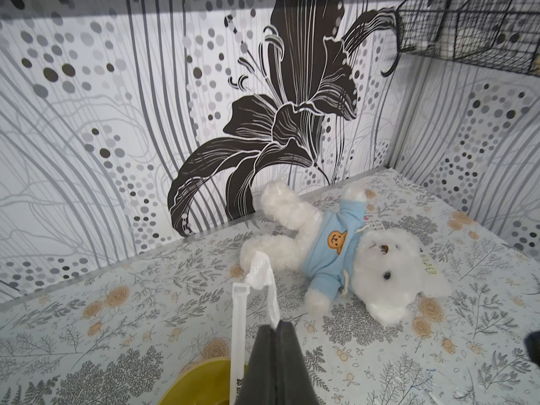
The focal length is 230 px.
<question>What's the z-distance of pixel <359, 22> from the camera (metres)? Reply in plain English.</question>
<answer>Along the camera's viewing axis, pixel <359, 22> is 0.465 meters out.</answer>
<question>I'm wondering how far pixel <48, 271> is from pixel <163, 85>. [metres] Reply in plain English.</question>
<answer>distance from pixel <163, 85> to pixel <48, 271> is roughly 0.409 meters</answer>
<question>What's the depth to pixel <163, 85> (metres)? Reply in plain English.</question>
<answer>The distance from the camera to pixel <163, 85> is 0.376 meters.</answer>
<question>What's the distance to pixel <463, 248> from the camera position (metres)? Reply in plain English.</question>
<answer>The distance between the lens and pixel <463, 248> is 0.483 meters.</answer>
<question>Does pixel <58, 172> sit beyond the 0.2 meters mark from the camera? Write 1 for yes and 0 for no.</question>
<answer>1</answer>
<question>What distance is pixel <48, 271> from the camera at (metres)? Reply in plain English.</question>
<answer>The z-distance from the camera to pixel <48, 271> is 0.452 meters.</answer>
